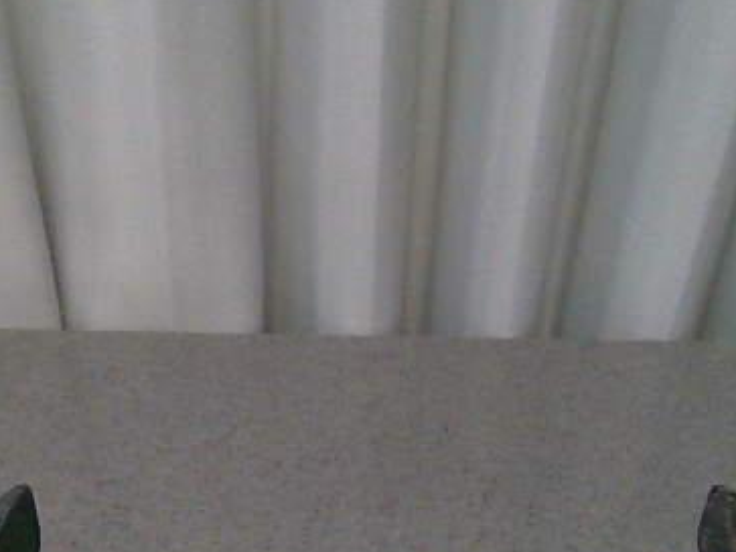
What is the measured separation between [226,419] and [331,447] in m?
0.082

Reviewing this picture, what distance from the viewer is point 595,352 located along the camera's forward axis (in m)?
0.691

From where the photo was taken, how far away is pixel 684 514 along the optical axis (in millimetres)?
521

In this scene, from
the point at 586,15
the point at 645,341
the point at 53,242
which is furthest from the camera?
the point at 645,341

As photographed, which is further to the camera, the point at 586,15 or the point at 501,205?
the point at 501,205

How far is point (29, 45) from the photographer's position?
0.579 meters

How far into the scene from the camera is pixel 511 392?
2.062 feet

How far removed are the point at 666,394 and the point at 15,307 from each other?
0.534 meters

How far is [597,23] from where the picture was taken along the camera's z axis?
633mm

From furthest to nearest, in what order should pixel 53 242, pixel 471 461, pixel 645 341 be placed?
1. pixel 645 341
2. pixel 53 242
3. pixel 471 461

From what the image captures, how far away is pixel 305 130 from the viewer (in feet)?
2.081

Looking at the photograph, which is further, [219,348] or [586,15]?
[219,348]

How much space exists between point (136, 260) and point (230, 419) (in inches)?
6.58

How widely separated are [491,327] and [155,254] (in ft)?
0.980

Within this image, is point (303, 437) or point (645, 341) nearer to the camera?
point (303, 437)

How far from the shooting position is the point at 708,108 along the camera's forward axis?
0.634 metres

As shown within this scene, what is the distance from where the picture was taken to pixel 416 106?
0.647m

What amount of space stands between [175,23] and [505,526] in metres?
0.401

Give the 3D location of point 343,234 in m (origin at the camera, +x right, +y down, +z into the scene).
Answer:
(-0.021, -0.033, 0.668)

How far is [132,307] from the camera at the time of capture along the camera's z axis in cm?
67.8

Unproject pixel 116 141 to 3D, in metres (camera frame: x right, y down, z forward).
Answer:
(-0.191, -0.102, 0.604)

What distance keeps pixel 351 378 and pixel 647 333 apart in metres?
0.280

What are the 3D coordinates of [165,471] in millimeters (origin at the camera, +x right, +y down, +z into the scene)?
(-136, 131, 523)
